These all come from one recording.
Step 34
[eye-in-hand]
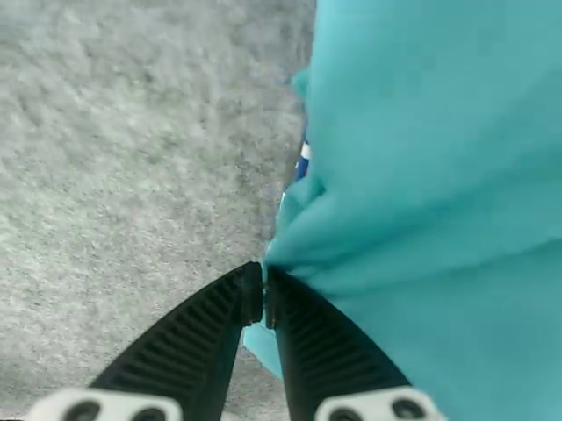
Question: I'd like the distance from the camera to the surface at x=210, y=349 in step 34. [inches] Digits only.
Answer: 3.7

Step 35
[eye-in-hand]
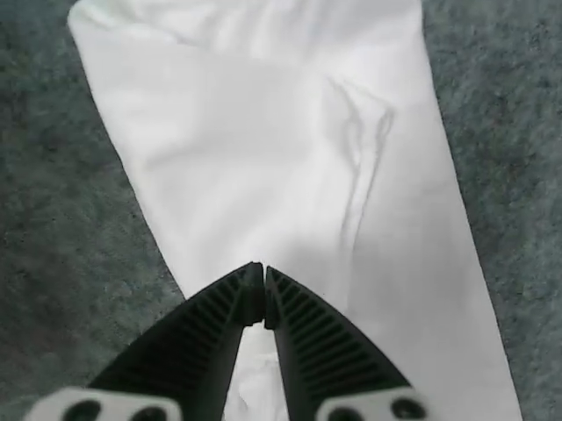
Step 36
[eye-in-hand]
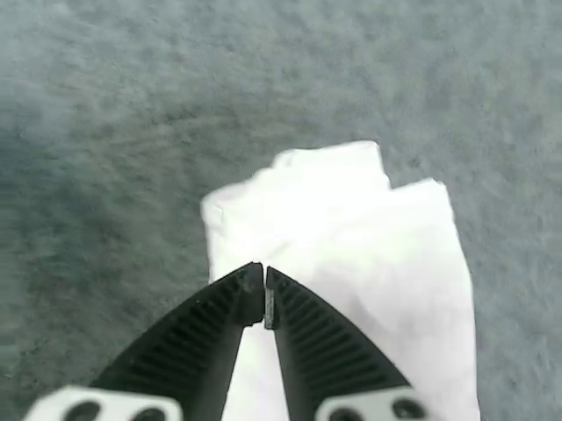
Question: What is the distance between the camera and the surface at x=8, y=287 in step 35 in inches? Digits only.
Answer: 6.6

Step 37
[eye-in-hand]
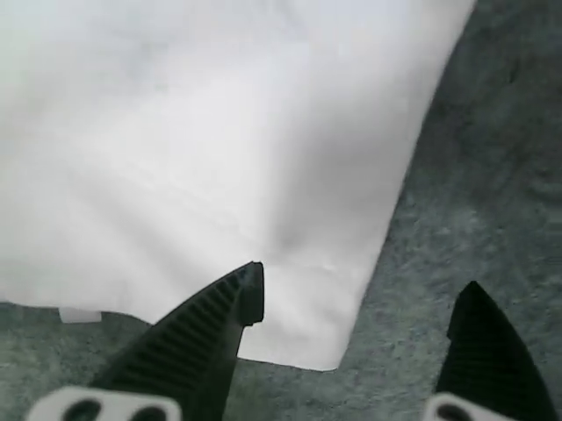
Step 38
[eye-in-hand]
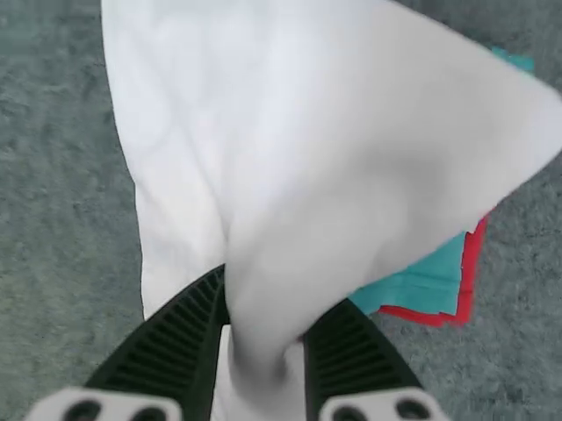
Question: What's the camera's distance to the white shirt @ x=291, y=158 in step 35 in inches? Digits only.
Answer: 6.3

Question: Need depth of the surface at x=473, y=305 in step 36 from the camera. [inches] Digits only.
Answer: 9.3

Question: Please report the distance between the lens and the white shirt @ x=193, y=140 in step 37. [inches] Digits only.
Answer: 5.6

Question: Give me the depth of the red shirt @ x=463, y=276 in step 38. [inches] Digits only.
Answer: 9.5

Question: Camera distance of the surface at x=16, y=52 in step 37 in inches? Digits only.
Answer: 5.2

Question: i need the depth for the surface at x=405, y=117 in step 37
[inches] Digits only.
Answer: 5.4

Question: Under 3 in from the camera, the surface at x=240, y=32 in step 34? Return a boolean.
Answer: False

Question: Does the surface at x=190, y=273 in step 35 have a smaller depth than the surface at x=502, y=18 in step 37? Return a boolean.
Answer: False

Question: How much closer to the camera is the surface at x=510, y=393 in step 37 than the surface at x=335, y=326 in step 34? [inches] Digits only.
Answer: 1.1

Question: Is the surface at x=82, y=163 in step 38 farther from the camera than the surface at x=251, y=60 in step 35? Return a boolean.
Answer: True

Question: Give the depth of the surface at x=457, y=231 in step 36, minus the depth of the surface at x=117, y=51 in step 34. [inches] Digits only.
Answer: 4.2

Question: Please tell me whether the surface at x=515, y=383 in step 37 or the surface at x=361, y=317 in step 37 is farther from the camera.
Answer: surface at x=361, y=317 in step 37

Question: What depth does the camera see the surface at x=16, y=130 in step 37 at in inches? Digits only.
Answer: 5.6

